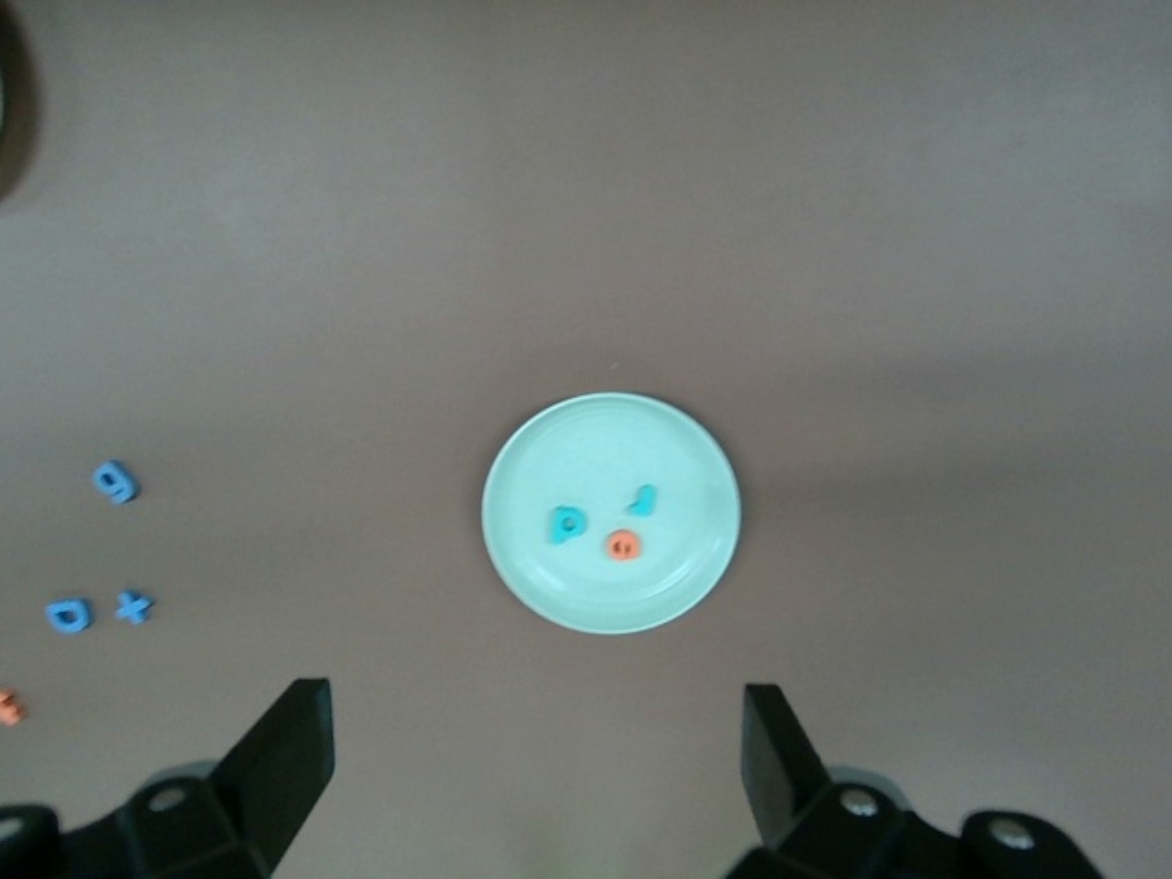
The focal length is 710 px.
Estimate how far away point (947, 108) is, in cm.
48.9
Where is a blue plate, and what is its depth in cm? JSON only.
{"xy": [612, 499], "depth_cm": 56.8}
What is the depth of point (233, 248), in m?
0.530
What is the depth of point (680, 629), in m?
0.599
